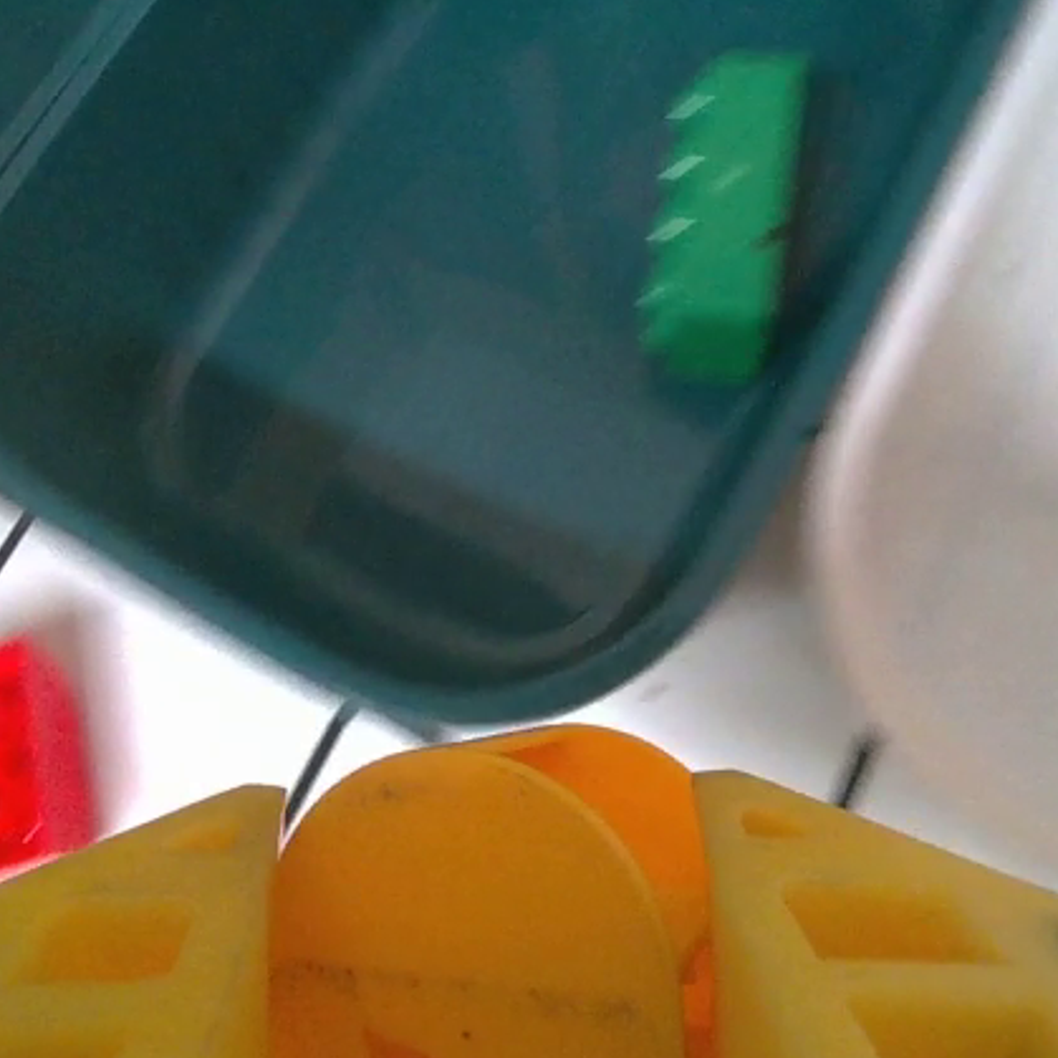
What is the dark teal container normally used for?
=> Holding or storing things
How long is the green lego at (725, 220) physically in mm? Roughly is fine. Say it as you would aloud.
=> Seventy-two millimetres.
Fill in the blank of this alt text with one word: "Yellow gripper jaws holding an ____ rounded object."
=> Orange
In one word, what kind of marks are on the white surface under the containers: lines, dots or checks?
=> Lines
Which is closer to where the photo was taken from, the orange-yellow rounded lego at (488, 864) or the green lego at (725, 220)?
=> The orange-yellow rounded lego.
